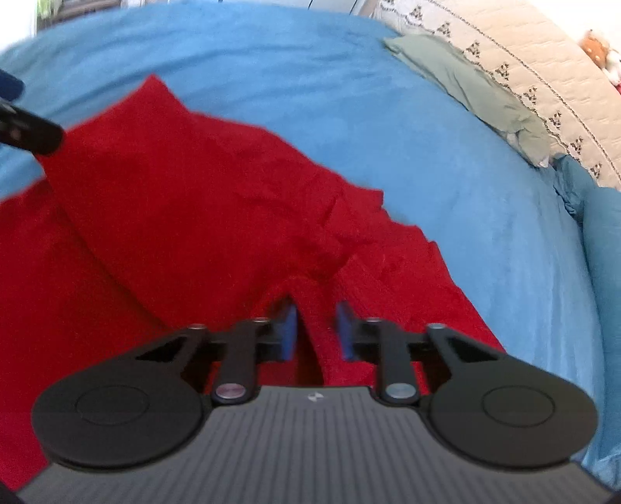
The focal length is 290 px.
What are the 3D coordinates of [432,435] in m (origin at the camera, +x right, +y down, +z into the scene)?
(0.024, 0.035, 0.048)

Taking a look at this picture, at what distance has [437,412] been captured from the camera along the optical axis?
0.05 metres

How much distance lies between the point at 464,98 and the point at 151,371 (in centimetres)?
100.3

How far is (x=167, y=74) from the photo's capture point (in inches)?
12.39

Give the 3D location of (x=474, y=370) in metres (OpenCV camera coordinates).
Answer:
(0.042, 0.028, 0.065)

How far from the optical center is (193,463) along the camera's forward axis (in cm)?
4.1

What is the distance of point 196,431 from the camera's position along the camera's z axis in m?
0.05

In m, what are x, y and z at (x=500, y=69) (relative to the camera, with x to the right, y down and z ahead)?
(0.756, -0.804, 0.800)

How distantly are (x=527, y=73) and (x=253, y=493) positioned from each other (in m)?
1.41

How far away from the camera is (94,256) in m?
0.14

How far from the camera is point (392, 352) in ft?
0.26

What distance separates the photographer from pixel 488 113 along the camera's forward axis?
0.72m

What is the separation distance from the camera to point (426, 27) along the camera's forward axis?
0.82 m

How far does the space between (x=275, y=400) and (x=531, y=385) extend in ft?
0.21

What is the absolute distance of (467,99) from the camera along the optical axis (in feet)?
2.40

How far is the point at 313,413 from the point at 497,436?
4.1 cm

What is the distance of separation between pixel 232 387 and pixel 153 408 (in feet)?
0.07

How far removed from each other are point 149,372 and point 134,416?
16mm
